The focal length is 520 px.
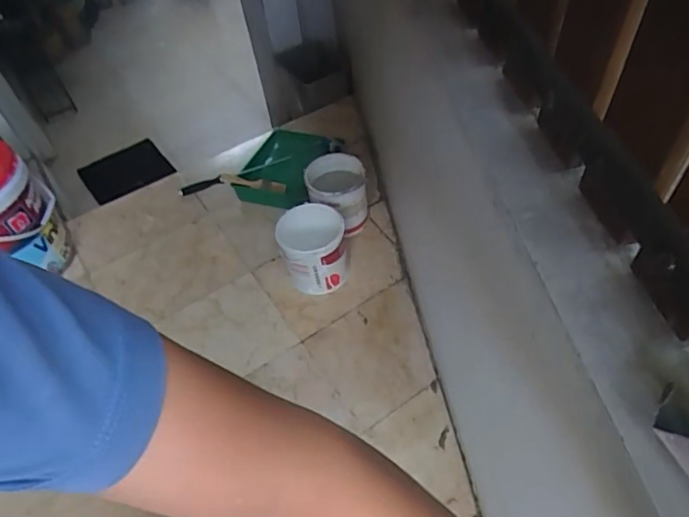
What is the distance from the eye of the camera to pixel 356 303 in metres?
1.493

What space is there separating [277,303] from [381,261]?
1.090 ft

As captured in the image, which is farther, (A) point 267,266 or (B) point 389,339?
(A) point 267,266

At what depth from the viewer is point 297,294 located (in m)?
1.524

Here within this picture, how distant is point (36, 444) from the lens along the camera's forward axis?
0.627 feet

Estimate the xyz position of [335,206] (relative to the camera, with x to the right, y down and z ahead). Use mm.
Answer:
(-25, -150, 1524)

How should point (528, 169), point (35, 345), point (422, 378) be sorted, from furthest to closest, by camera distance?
point (422, 378) > point (528, 169) > point (35, 345)

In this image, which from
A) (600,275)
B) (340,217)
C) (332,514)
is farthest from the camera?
(340,217)

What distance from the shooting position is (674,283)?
17.49 inches

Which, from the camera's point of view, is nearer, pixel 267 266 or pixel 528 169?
pixel 528 169

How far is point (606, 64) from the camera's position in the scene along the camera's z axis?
493 millimetres

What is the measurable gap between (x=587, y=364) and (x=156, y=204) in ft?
5.270

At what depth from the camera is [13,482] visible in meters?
0.202

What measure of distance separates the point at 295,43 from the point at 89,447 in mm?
2088

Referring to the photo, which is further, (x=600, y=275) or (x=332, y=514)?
(x=600, y=275)

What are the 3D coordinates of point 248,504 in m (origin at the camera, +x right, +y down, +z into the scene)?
(-0.043, 0.111, 0.240)

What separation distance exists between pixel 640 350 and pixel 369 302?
1.048m

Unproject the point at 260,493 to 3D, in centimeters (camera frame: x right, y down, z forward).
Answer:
(-3.8, 10.6, 24.0)

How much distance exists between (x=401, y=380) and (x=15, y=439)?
3.910 ft

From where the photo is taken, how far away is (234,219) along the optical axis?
1751mm

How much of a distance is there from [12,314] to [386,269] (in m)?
1.390

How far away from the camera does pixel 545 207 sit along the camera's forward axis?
590 millimetres

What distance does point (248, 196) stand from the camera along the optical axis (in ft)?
5.673
